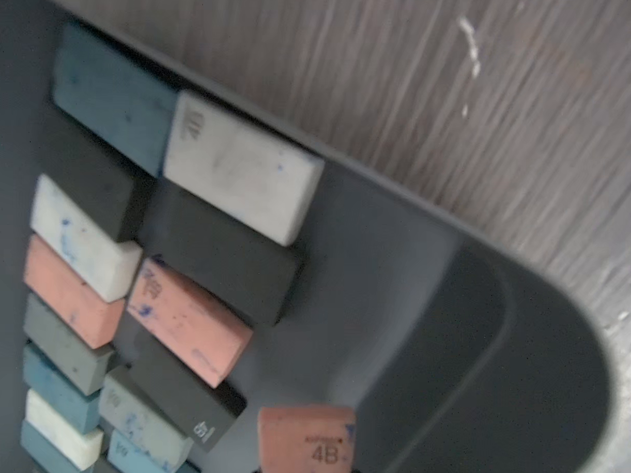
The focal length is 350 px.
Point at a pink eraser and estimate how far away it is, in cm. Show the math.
Pixel: (54, 281)
Opposite edges: (26, 262), (116, 330)
Size in the image = sqrt((116 - 26)**2 + (330 - 262)**2) = 113 px
True size ~ 4.5 cm
Distance from the camera = focal length * true size / size in the image = 350 * 4.5 / 113 = 13.9 cm
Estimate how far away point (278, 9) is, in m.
0.093
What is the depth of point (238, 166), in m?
0.099
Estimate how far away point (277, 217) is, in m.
0.100
